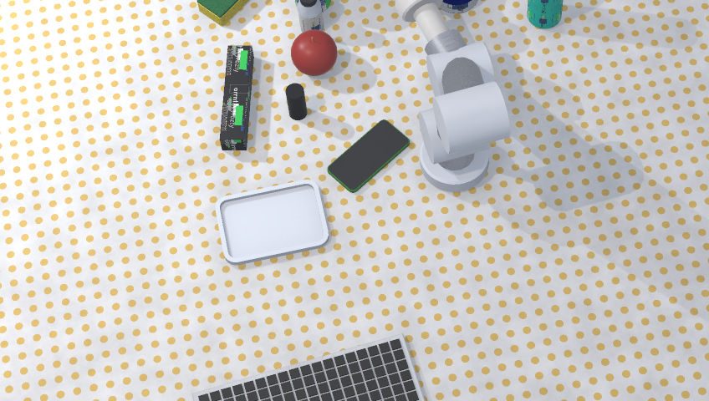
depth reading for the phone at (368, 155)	3.0 m
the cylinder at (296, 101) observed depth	3.0 m
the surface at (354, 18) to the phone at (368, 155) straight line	0.3 m
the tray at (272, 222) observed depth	2.9 m
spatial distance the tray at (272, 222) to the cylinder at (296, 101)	0.2 m
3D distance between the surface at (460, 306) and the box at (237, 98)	0.5 m
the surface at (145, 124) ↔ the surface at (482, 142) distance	0.7 m
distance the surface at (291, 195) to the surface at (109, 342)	0.4 m
